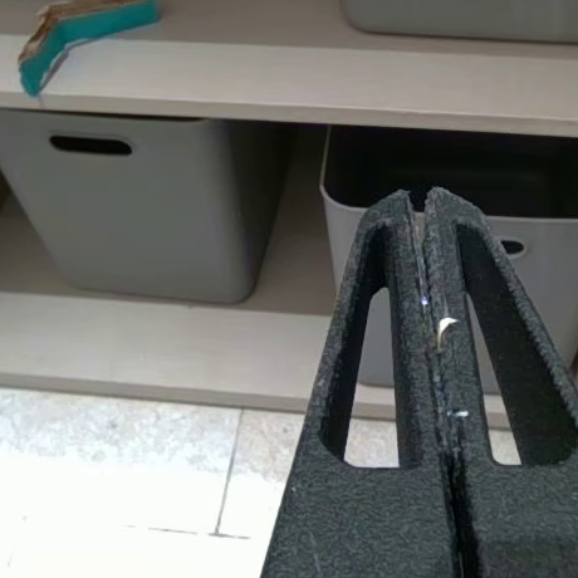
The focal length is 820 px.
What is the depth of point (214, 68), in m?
0.60
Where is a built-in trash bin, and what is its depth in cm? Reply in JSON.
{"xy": [145, 190], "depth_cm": 79.8}
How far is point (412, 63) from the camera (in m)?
0.60
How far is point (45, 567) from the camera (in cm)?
80.5
